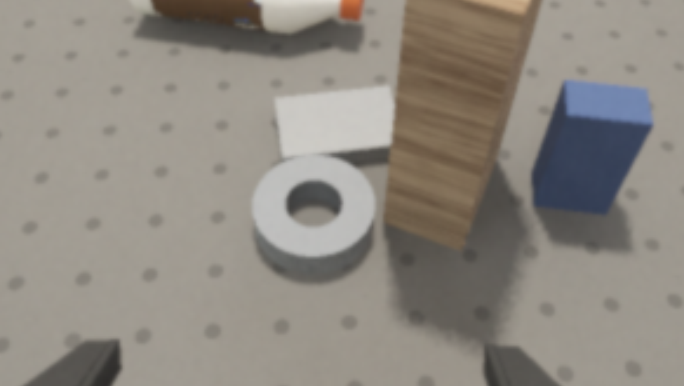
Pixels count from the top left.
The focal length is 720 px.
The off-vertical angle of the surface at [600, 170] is 0 degrees.
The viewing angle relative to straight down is 36 degrees.
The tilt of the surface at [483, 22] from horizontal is 90 degrees.
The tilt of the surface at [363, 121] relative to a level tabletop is 0 degrees.
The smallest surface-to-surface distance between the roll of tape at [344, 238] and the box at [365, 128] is 0.5 centimetres.
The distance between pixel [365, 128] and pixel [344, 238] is 8.4 centimetres.
